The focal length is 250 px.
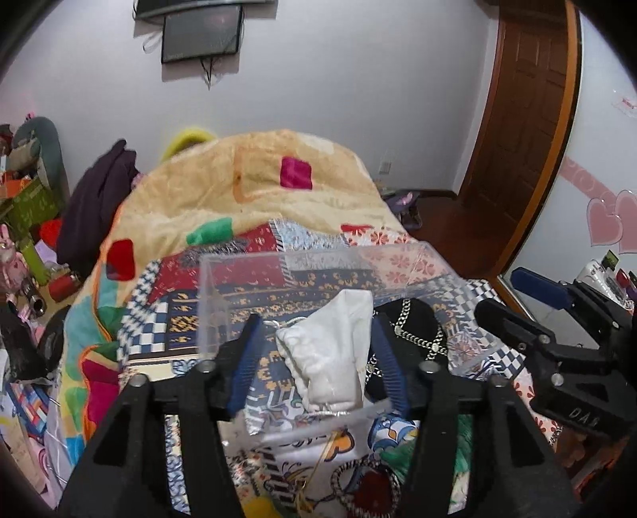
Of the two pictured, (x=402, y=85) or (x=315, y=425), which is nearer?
(x=315, y=425)

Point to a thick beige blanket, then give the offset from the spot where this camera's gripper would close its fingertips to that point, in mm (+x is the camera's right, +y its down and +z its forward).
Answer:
[259,187], offset (-138, -197, 413)

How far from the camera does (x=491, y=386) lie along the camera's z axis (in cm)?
6.0

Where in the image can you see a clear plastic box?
(211, 295)

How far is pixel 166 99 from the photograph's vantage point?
884 millimetres

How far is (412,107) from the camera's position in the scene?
54.18 inches

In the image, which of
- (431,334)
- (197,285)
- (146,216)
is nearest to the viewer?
(431,334)

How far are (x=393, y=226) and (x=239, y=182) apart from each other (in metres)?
0.38

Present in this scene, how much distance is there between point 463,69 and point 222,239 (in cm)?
207.3

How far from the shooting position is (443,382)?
6.6cm

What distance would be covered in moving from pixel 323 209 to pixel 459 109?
71.47 inches

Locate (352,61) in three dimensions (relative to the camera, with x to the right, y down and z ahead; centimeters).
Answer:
(19.7, -112.7, 107.2)

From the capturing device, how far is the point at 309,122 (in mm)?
1274

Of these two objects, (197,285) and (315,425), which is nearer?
(315,425)

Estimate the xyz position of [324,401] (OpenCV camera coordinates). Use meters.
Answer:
(0.004, 0.106, 0.159)

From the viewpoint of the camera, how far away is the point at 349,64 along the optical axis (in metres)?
1.08

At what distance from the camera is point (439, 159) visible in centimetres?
175.9

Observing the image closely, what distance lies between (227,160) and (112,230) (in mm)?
332

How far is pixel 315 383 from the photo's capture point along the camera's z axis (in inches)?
6.37
